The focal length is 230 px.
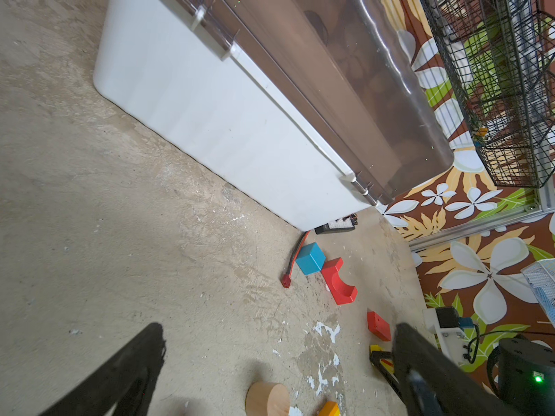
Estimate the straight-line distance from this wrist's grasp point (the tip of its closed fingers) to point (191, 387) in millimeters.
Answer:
145

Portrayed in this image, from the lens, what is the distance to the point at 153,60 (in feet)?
0.602

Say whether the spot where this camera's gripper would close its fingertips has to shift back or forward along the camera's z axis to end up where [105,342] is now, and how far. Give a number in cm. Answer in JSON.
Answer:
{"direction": "forward", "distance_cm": 6.7}

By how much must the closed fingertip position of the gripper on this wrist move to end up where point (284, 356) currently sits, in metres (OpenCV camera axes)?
(0.009, 0.109, 0.174)

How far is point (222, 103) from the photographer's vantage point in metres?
0.207

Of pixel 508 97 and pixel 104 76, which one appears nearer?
pixel 104 76

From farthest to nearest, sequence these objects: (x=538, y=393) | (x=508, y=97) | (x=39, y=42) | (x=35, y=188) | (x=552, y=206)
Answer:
(x=552, y=206) > (x=508, y=97) > (x=538, y=393) > (x=39, y=42) > (x=35, y=188)

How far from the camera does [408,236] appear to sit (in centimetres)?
89.6

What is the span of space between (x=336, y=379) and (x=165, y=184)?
1.047ft

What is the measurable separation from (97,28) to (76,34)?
0.029 m

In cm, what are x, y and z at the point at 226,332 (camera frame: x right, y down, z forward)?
(-4.9, 11.3, 22.8)

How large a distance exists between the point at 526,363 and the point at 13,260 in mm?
456

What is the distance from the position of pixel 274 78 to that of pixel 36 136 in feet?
0.607

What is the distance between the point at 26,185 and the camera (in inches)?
6.34

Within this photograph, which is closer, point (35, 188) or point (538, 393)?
point (35, 188)

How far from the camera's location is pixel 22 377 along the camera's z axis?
13.1 cm

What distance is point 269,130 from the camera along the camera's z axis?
0.223 m

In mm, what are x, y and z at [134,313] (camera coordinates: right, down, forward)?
(-110, 76, 180)

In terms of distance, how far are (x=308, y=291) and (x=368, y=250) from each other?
288mm

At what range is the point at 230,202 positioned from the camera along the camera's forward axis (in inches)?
11.57

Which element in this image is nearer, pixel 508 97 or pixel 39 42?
pixel 39 42

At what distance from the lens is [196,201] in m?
0.258

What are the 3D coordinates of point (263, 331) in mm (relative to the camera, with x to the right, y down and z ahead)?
(-15, 128, 259)

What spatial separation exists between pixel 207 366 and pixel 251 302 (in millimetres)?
73

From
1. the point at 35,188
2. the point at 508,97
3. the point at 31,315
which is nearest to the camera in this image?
the point at 31,315

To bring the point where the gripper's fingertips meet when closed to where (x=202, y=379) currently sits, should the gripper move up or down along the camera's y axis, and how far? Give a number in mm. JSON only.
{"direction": "down", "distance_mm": 85}

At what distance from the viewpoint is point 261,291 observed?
27.8 centimetres
